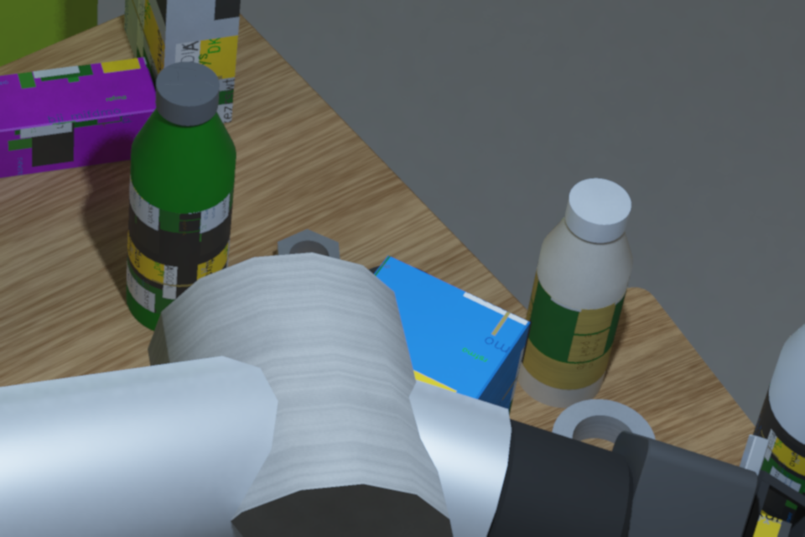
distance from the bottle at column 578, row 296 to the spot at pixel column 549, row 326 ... 3 cm
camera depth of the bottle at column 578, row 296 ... 124 cm
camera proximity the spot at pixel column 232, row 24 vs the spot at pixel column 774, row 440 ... the spot at pixel column 774, row 440
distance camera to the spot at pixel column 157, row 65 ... 138 cm
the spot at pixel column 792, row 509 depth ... 119 cm
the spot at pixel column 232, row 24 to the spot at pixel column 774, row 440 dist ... 38 cm
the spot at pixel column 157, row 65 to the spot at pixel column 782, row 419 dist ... 42 cm
